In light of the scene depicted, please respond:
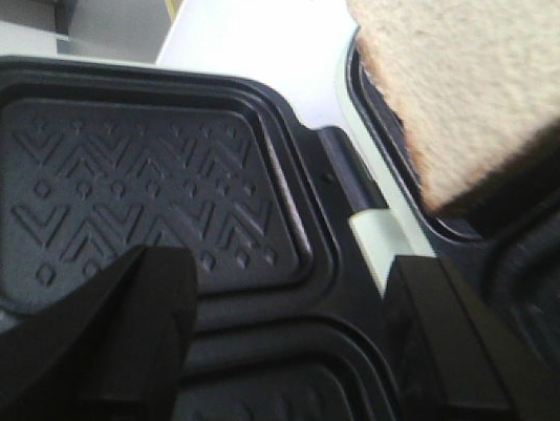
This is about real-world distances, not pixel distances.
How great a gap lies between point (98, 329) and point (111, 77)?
0.158 m

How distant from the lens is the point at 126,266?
10.3 cm

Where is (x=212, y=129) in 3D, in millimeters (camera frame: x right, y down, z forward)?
(-30, -36, 230)

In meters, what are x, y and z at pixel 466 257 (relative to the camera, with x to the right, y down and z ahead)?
(0.070, 0.018, 0.194)

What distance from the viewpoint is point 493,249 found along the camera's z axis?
0.185 meters

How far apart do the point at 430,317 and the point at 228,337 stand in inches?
3.65

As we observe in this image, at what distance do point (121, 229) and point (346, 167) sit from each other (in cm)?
10.1

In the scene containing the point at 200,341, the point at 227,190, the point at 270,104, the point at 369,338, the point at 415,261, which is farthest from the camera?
the point at 270,104

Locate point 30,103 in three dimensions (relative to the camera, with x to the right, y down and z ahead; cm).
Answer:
(-9.7, -4.2, 20.1)

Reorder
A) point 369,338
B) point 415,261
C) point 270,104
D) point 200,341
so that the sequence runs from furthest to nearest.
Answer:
point 270,104, point 369,338, point 200,341, point 415,261

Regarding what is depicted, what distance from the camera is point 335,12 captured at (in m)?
0.351

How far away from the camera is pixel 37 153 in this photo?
0.190 m

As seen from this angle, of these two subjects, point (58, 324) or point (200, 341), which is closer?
point (58, 324)

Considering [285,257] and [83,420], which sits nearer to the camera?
[83,420]

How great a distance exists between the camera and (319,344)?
0.182 metres

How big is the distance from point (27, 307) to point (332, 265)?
10.6 cm

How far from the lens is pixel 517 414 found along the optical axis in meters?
0.072

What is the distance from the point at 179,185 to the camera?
0.205 metres

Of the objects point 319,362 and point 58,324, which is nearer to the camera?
point 58,324

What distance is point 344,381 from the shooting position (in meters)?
0.179

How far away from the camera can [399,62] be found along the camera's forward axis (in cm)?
22.0

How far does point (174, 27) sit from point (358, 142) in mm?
426

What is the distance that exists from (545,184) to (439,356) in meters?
0.112
